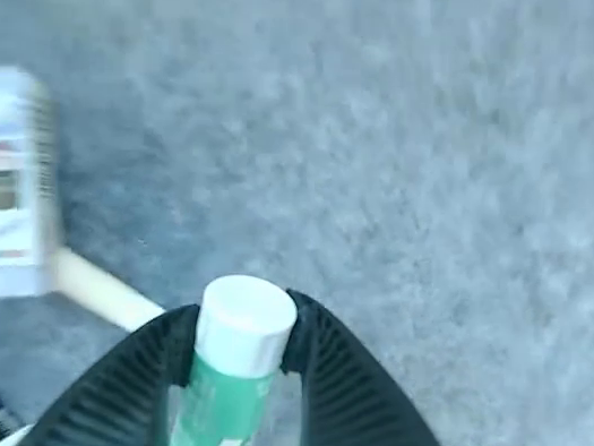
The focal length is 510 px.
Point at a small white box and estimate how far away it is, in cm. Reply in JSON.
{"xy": [7, 133], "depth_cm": 13.4}
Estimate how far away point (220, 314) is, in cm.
11.2
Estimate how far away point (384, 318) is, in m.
0.156
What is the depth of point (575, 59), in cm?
12.8
